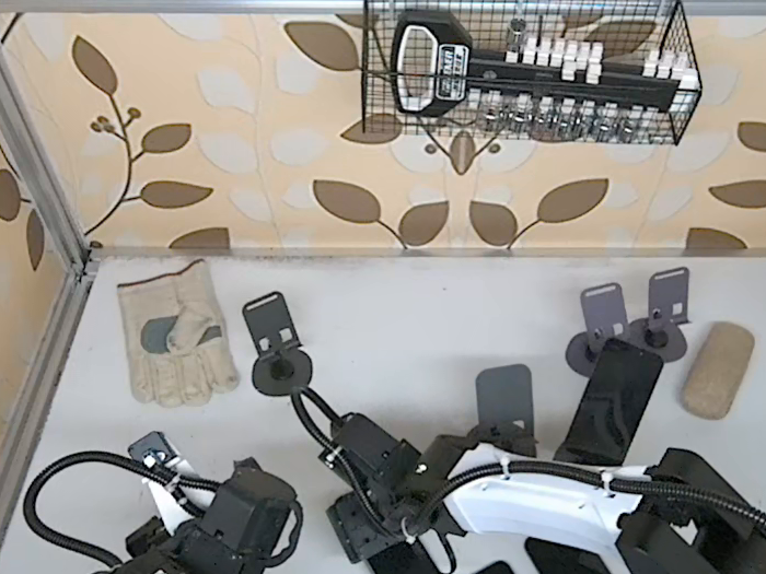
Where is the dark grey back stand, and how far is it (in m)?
(282, 366), 1.097 m
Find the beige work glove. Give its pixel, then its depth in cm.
(173, 325), 112.7 cm
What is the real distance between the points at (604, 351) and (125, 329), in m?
0.662
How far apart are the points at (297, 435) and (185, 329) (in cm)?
43.3
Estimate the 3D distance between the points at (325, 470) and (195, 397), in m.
0.345
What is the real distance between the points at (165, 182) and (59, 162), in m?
0.148
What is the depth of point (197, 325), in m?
1.124
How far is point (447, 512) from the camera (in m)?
0.679
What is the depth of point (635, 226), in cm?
123.1
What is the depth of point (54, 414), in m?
1.061
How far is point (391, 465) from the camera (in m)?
0.745
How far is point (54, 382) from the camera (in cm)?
109.7
